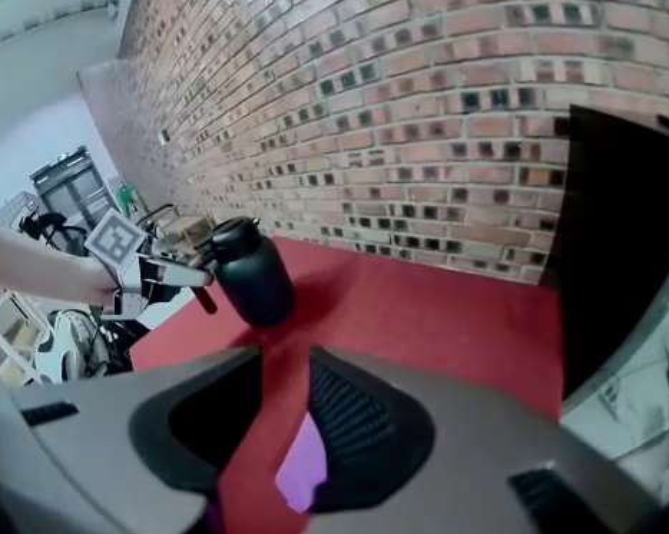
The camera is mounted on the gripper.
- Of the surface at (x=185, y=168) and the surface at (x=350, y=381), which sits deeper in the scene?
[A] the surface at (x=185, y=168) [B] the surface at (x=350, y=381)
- A
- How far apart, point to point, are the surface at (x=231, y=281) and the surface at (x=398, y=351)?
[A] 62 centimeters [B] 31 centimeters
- B
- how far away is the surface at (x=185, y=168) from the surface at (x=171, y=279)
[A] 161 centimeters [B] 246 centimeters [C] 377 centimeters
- A
